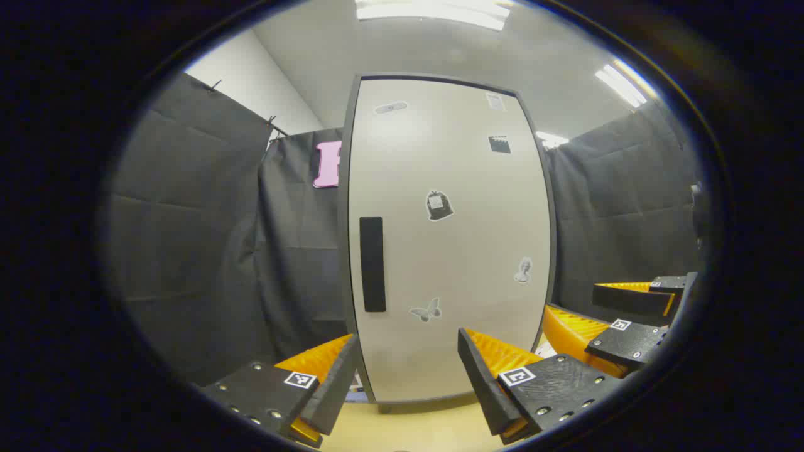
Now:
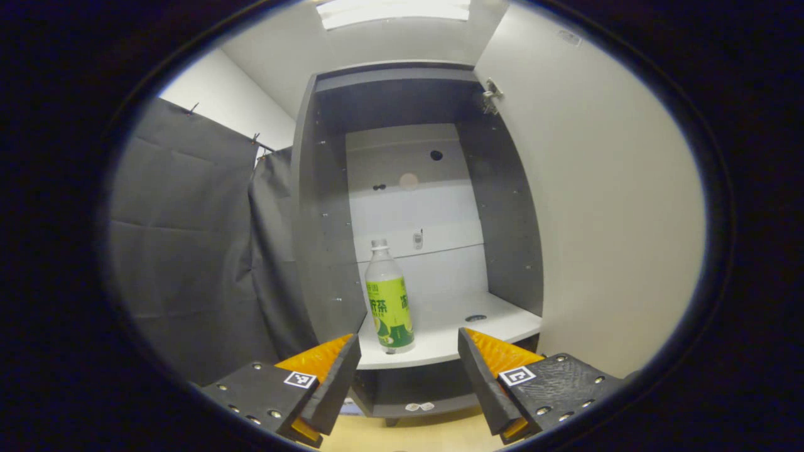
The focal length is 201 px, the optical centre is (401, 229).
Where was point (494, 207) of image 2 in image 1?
hidden
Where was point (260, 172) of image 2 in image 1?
[271, 155]
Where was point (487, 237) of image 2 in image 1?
hidden
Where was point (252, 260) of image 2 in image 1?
[255, 243]
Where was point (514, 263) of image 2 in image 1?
hidden
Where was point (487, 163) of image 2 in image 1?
hidden
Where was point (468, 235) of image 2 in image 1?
hidden
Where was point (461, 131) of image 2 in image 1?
hidden
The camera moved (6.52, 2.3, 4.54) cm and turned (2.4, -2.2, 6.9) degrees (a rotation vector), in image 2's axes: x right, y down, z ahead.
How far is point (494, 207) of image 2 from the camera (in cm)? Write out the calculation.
Same point in image 1: hidden, so can't triangulate
Depth by eye ≈ 45.5 cm
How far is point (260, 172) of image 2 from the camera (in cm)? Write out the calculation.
Same point in image 1: (271, 155)
Lens distortion: too large to triangulate
Depth by eye ≈ 97.7 cm
